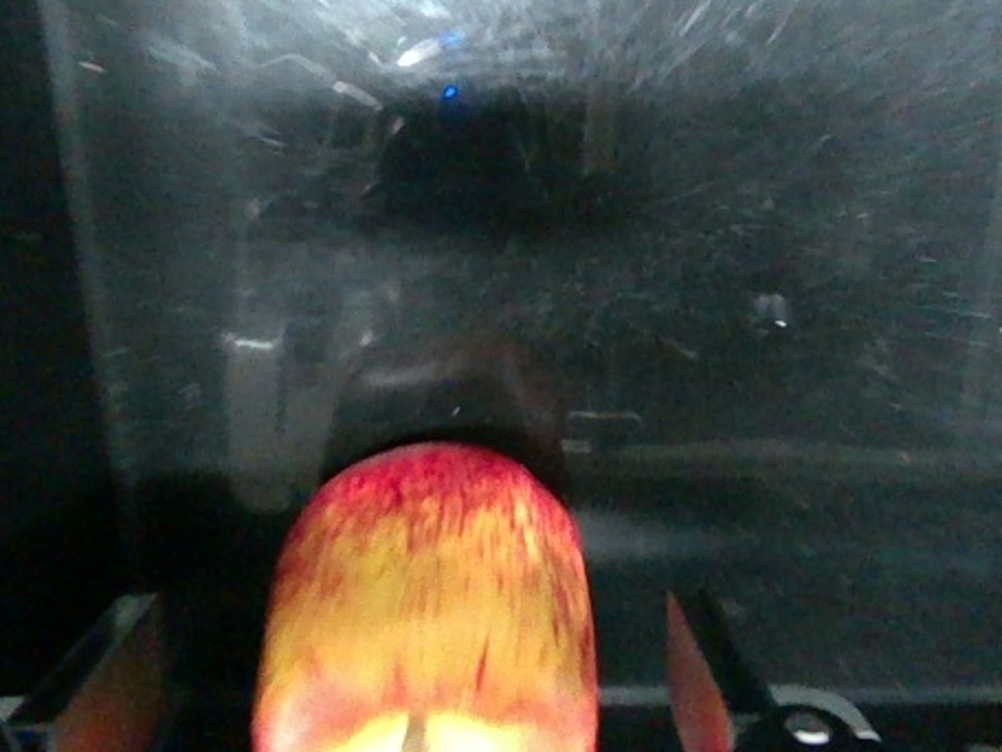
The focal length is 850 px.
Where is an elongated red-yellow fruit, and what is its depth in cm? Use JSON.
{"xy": [427, 676], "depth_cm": 14.6}
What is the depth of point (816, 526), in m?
0.205
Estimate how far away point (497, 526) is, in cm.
16.9
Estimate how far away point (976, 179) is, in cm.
17.8
